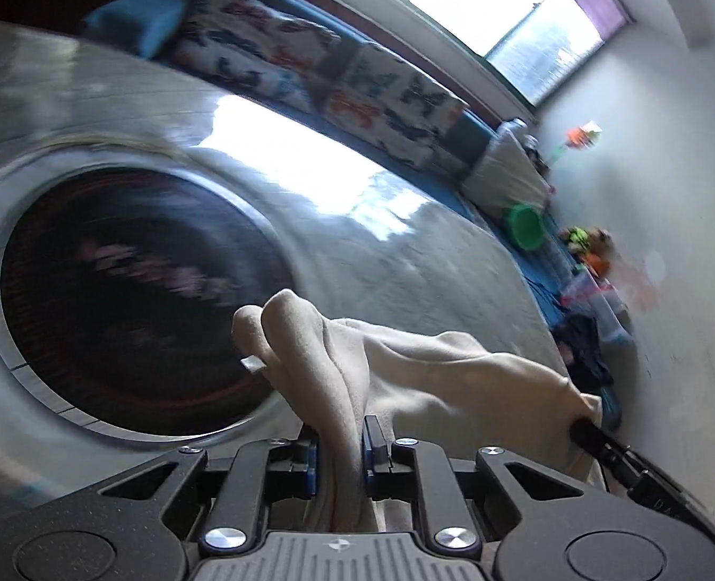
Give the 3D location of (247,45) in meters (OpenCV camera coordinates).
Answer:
(-0.412, -0.968, 1.278)

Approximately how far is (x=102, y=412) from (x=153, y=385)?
3.4 cm

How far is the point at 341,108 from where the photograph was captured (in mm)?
1609

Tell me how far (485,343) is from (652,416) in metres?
1.842

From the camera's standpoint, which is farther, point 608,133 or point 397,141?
point 608,133

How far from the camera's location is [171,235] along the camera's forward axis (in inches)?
10.29

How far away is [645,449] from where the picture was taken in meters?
1.493

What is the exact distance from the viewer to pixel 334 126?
158.8 cm

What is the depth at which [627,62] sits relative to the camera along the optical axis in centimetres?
208.2

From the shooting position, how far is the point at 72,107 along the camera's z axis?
266 millimetres

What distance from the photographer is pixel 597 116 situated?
2.279 metres

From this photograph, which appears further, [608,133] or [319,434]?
[608,133]

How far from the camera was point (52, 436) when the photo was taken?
0.437 feet

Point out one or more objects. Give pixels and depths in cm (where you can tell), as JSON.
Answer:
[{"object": "round dark inset", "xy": [136, 297], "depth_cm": 21.5}, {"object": "bright window", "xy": [556, 36]}, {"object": "green bowl", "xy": [526, 228], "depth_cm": 205.7}, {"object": "grey marbled table", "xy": [418, 254], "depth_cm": 47.3}, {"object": "cream cloth", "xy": [391, 360], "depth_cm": 19.0}, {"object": "blue sofa", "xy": [476, 135], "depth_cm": 197.5}]

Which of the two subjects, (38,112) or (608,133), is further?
(608,133)

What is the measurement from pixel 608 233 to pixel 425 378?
2438mm

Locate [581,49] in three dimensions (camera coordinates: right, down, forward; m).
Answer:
(1.813, -2.005, 2.354)

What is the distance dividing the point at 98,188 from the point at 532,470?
30.8cm
